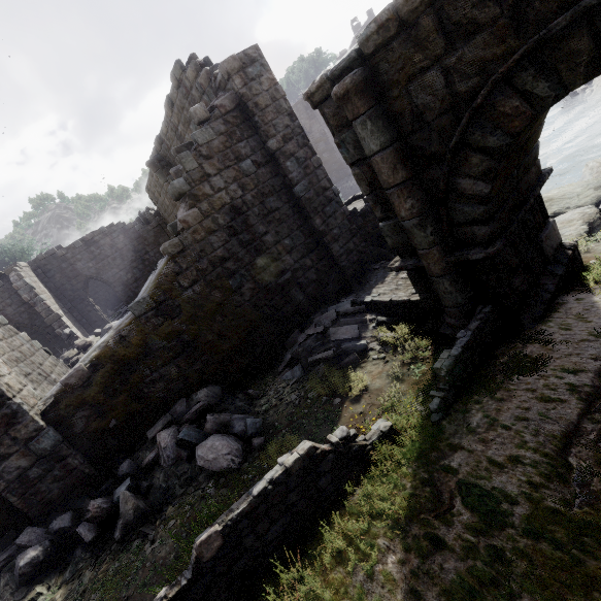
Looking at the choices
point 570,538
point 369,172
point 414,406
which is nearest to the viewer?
point 570,538

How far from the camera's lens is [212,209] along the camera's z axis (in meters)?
8.99

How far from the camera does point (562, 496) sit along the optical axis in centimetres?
332

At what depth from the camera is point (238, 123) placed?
9.18m

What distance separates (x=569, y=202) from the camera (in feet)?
39.2

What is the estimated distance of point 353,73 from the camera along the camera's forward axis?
16.0 ft

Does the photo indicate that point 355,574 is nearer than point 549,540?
No

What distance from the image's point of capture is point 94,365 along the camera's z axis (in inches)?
305

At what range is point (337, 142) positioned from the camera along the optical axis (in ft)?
20.4

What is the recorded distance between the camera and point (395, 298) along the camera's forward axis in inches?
333

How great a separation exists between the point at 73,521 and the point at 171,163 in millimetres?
15099

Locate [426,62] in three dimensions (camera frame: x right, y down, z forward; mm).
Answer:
(1707, -3235, 4420)

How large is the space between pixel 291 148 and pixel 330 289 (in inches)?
174

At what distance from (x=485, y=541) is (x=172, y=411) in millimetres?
7054

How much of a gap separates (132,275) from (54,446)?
20743 millimetres

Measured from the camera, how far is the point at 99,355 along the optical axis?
7.79 meters

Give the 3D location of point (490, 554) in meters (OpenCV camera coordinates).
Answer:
(1.81, 2.42, 3.16)

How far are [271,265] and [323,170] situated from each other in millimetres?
3396

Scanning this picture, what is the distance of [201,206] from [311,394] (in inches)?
222

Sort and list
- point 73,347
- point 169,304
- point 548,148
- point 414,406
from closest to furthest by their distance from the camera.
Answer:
1. point 414,406
2. point 169,304
3. point 73,347
4. point 548,148

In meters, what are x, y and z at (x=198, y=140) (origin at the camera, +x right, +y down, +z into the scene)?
(-2.69, -4.23, 8.69)

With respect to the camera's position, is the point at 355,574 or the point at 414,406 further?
the point at 414,406
